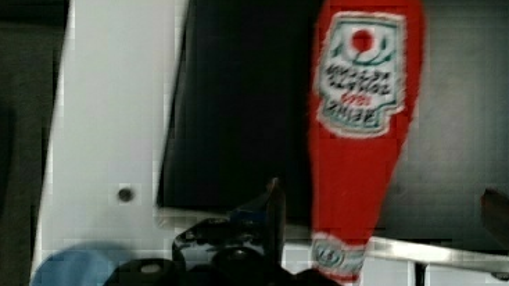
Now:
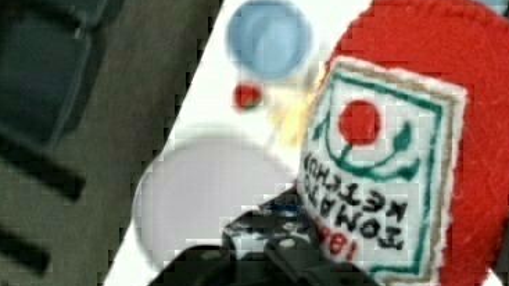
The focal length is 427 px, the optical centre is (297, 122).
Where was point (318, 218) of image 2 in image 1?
moved
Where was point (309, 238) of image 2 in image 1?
on the gripper
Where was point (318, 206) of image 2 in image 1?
moved
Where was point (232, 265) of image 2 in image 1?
on the gripper
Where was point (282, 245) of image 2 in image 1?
on the gripper
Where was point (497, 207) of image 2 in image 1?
moved
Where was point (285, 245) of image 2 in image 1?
on the gripper
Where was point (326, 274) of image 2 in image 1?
on the gripper
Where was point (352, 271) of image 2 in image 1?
on the gripper
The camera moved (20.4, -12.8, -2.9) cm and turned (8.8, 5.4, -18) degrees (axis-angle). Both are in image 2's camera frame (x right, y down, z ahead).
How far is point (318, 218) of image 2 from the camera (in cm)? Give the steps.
Match in image 1: it moved, so can't triangulate
Estimated depth ≈ 12.5 cm
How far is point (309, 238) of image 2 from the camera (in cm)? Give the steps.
Match in image 1: it moves with the camera, so can't triangulate
Estimated depth ≈ 11.5 cm
